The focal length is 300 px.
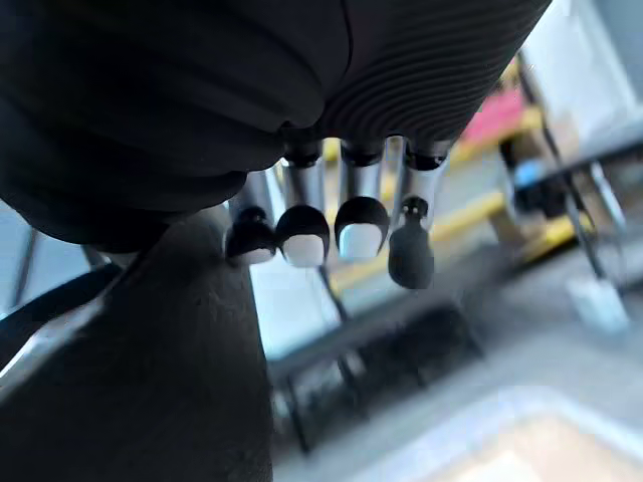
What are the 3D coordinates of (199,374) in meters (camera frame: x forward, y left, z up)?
(0.077, 0.029, -0.031)

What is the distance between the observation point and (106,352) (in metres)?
0.061

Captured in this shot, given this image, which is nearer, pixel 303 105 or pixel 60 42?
pixel 60 42

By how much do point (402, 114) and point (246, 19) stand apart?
0.172 ft

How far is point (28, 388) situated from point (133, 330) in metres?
0.021

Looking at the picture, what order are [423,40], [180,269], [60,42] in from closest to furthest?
[60,42] → [423,40] → [180,269]

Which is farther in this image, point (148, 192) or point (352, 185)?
point (352, 185)

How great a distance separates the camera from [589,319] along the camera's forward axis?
108.8 cm

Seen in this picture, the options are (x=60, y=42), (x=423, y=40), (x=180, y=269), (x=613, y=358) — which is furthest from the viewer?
(x=613, y=358)

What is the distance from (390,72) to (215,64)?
0.136ft

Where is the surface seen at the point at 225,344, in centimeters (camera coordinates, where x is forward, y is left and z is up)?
(9.0, 2.6, -2.7)

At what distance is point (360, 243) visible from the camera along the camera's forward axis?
115 mm

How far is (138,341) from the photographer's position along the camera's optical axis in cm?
6.8

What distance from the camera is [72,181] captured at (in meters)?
0.063

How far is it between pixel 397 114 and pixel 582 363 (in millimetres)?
1230

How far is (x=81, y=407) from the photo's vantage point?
0.173ft

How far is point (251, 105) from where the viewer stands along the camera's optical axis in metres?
0.061

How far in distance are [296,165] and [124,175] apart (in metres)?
0.063

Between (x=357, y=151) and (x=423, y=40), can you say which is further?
(x=357, y=151)

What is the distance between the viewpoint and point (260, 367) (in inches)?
4.13

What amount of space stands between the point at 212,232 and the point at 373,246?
6.3cm

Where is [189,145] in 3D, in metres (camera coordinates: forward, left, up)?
(0.063, 0.026, 0.022)

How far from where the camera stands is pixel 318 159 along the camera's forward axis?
11.6cm
